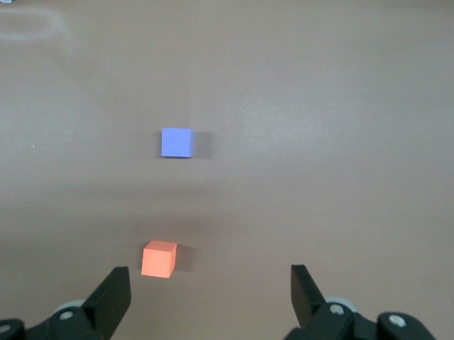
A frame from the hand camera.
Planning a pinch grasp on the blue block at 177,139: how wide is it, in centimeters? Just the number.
6.5
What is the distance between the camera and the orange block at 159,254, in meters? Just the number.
0.594
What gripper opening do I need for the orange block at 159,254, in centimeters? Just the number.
6.9
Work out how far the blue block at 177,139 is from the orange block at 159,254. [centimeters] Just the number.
25.1
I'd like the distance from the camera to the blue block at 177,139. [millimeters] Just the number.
574
